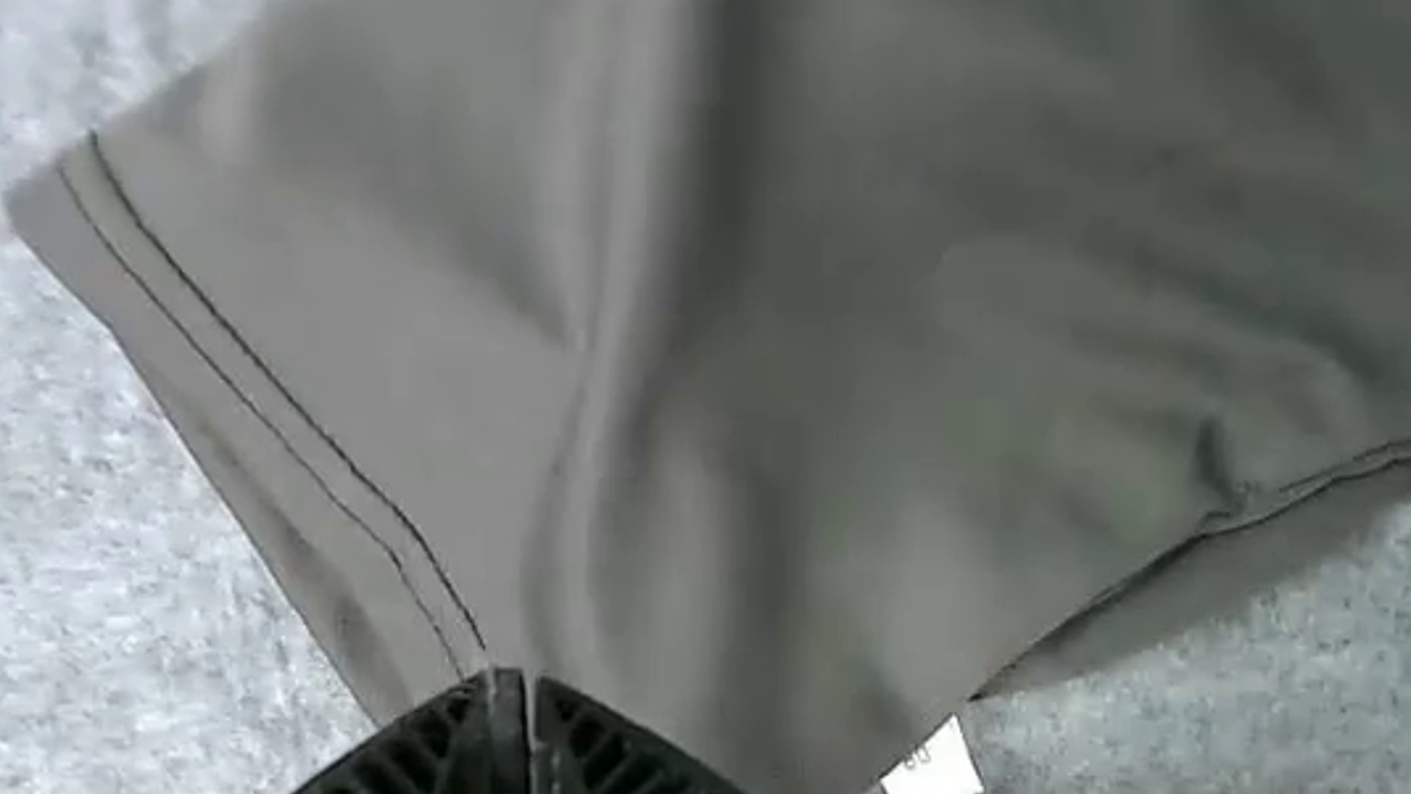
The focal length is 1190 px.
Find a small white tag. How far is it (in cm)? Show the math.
Pixel: (927, 771)
Endpoints: (887, 791), (969, 754)
Size in pixels = √((969 - 887)² + (791 - 754)²) = 90 px
True size ≈ 1.6 cm
Depth = focal length · true size / size in pixels = 1190 · 1.6 / 90 = 21.2 cm
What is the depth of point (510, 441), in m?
0.209
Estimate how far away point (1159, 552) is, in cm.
20.5
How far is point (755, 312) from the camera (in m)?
0.201
